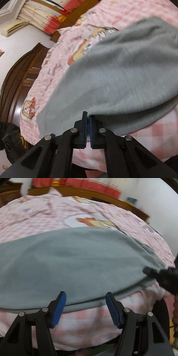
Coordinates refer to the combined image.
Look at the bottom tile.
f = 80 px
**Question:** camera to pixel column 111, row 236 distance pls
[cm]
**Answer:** ~23.1 centimetres

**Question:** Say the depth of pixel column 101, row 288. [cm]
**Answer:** ~14.4 centimetres

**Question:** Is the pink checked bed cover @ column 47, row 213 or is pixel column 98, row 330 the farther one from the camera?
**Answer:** the pink checked bed cover @ column 47, row 213

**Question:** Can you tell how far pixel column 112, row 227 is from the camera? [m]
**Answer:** ~0.358 metres

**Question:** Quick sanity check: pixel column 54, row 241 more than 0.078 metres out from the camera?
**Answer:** yes

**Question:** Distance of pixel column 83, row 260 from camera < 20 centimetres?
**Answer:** yes

